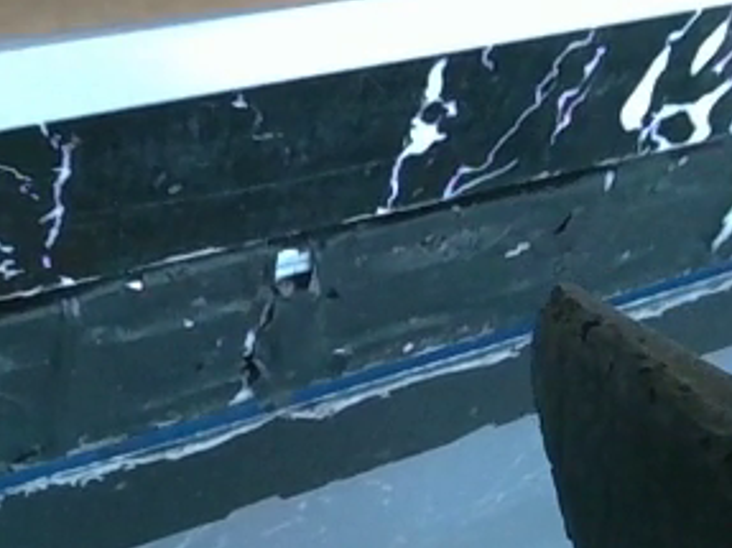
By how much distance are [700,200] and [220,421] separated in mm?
151

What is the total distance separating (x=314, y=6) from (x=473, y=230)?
0.113 m

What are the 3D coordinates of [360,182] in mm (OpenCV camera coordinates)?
(-2, -20, 238)

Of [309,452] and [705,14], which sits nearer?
[705,14]

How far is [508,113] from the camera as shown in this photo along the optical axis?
24.5cm

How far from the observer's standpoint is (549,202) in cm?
28.6

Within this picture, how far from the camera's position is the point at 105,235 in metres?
0.211

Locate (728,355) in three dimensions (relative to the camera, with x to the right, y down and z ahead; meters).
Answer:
(0.138, 0.030, 0.444)

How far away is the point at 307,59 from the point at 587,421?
8.4 cm

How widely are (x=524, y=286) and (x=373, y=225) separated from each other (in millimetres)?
76

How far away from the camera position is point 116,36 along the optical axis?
0.528 ft

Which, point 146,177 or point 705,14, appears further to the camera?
point 705,14

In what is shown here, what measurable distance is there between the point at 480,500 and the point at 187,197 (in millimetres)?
260

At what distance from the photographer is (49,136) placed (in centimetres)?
18.3

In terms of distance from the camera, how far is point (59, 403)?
0.247m

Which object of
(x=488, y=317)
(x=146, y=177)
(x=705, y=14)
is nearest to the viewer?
(x=146, y=177)

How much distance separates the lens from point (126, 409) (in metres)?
0.262

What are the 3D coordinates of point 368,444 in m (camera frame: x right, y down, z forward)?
(0.000, 0.051, 0.345)

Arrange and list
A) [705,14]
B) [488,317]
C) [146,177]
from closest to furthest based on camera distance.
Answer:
[146,177] < [705,14] < [488,317]

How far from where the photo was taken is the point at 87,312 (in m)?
0.226

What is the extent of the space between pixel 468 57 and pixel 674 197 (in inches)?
4.58

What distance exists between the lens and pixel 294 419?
308mm
